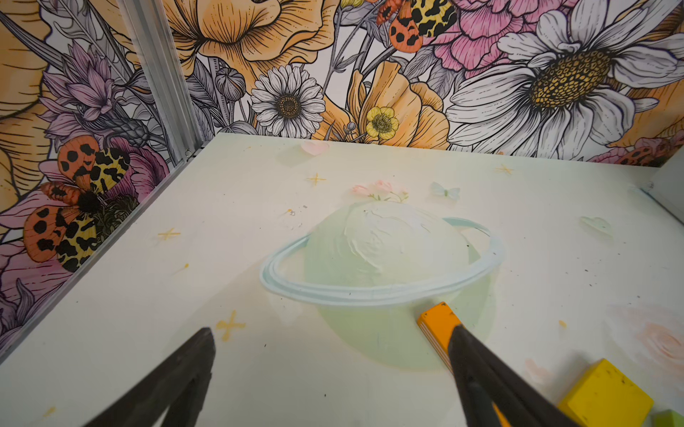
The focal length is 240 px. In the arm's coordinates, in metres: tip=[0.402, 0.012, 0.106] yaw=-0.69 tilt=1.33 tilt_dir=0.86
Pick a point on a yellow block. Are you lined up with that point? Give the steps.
Yellow block: pixel (604, 401)
Going straight down, the gripper lands at: (326, 408)
Offset right in the picture ≈ 0.191 m
Offset up in the picture ≈ 0.002 m
Picture right, in the arm's axes = (cos(yaw), sin(yaw)) = (cos(-0.69), sin(-0.69)) = (0.771, -0.637)
Picture up, in the arm's axes = (-sin(yaw), cos(yaw)) = (0.637, 0.771)
Move = offset right * picture right + offset up * picture up = 0.191 * (0.771, -0.637) + 0.002 * (0.637, 0.771) = (0.149, -0.120) m
New position = tip + move = (0.402, 0.012) + (0.149, -0.120) = (0.551, -0.108) m
Length of the move = sqrt(0.149^2 + (-0.120)^2) = 0.191 m
Lined up (within 0.02 m)? 0.191 >= 0.02, so no
